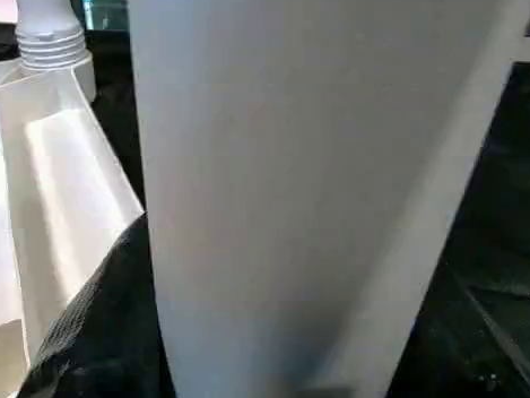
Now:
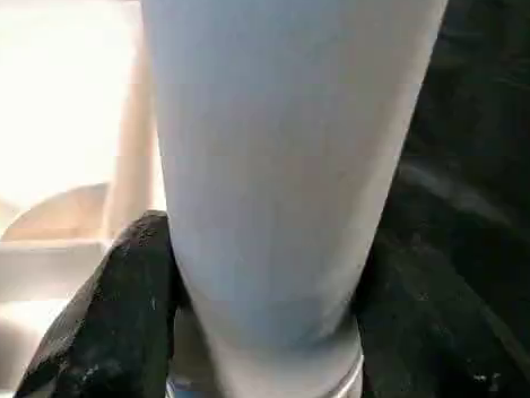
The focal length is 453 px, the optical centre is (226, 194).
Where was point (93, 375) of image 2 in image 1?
on the gripper
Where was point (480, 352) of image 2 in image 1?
on the gripper
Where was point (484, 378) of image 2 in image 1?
on the gripper
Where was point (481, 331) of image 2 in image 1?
on the gripper
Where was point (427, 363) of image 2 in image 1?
on the gripper
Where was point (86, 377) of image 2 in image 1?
on the gripper
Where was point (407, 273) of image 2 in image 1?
on the gripper
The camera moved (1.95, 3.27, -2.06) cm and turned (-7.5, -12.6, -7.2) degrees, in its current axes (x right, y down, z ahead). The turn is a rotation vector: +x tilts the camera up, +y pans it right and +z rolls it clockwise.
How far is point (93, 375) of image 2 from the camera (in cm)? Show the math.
Same point in image 1: it moves with the camera, so can't triangulate
Estimated depth ≈ 5.4 cm
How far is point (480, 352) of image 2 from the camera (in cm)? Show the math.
Same point in image 1: it moves with the camera, so can't triangulate
Estimated depth ≈ 5.7 cm
